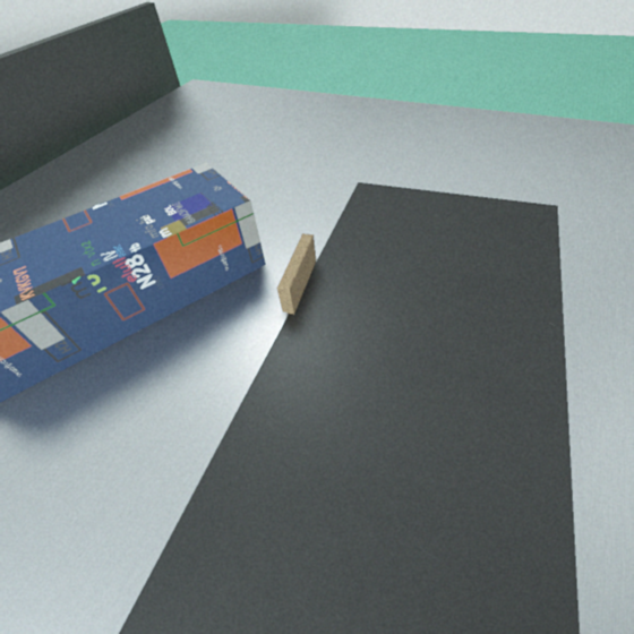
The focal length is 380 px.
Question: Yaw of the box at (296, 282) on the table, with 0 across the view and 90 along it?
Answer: 74 deg.

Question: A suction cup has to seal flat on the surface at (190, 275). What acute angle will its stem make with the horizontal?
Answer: 0 deg.

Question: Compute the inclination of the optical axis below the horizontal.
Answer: 49 deg.

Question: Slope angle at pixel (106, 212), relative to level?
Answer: 0 deg.

